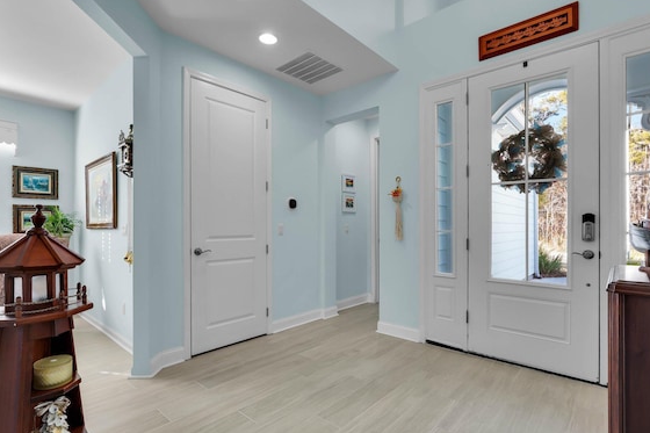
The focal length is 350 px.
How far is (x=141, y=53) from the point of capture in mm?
2521

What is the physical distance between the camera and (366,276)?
4965 millimetres

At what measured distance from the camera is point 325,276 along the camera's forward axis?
13.4ft

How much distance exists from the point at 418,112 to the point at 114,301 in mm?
3505

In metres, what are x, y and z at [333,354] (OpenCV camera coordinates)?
(0.07, 1.18, 2.94)

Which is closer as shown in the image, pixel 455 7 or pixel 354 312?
pixel 455 7

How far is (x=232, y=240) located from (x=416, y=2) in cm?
303

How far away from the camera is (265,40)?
2.90m

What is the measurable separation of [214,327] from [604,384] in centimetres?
296

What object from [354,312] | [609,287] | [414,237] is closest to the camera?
[609,287]

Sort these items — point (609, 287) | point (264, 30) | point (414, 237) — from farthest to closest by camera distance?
point (414, 237) > point (264, 30) > point (609, 287)

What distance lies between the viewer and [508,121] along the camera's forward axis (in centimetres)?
279

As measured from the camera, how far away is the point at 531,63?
2683 mm

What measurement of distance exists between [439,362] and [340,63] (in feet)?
9.11

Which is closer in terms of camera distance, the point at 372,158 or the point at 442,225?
the point at 442,225

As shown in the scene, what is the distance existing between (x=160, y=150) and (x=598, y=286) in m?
3.31

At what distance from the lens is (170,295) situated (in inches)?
109

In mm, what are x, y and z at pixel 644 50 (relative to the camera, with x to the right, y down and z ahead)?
(2038, -1054, 2239)

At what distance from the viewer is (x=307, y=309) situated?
3.89m

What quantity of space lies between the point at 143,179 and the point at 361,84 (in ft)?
7.73

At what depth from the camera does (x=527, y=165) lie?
8.82 ft

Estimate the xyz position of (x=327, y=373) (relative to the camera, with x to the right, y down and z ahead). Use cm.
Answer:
(2, 118, 258)

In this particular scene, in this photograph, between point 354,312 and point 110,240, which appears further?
point 354,312
